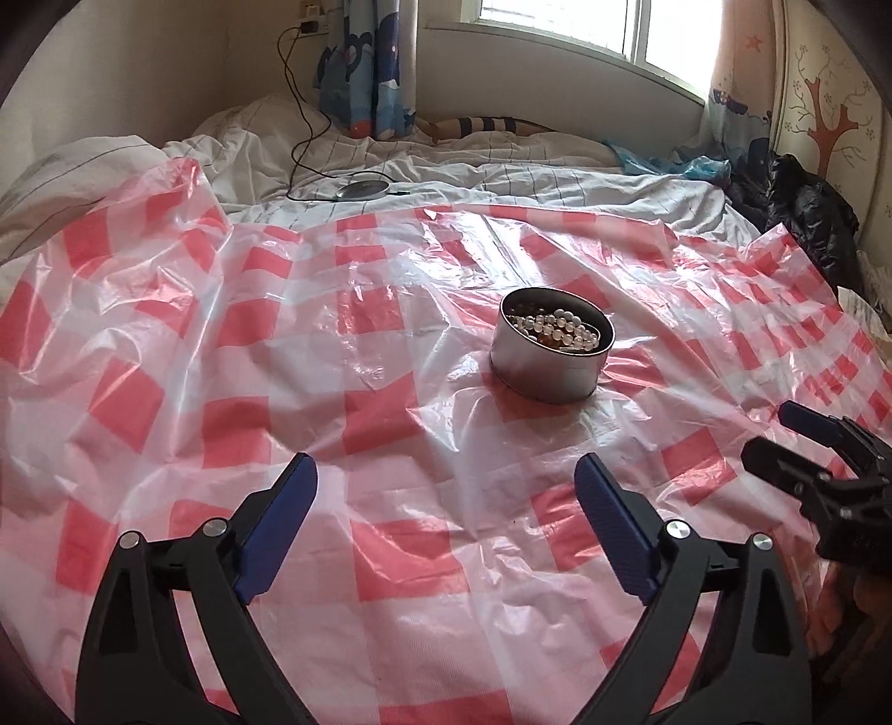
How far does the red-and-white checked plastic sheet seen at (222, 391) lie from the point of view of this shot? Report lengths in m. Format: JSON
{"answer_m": 0.225}

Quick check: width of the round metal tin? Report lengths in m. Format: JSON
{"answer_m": 0.087}

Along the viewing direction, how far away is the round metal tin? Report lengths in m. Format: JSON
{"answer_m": 0.232}

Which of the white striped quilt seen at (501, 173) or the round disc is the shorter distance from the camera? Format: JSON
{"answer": "round disc"}

